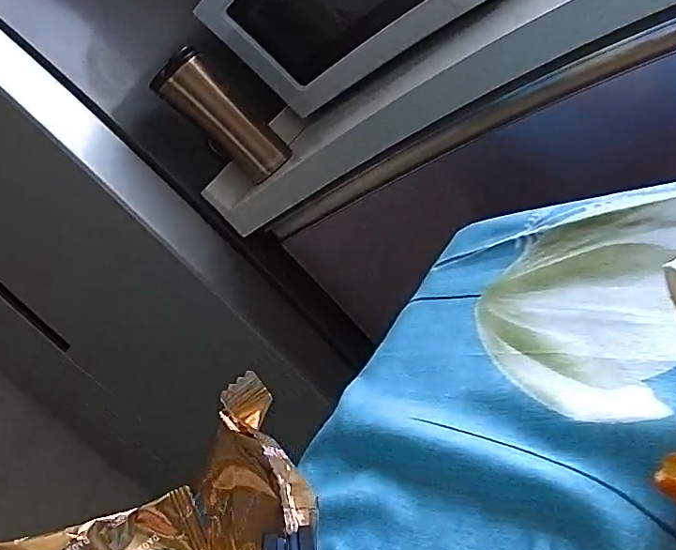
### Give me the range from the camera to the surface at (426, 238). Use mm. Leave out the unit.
666

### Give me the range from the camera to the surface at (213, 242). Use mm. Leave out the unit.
759

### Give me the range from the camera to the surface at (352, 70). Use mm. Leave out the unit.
771

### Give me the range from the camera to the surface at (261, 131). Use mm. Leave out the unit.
736

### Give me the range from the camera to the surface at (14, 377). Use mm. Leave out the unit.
1281

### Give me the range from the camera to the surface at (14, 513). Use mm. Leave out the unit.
1201

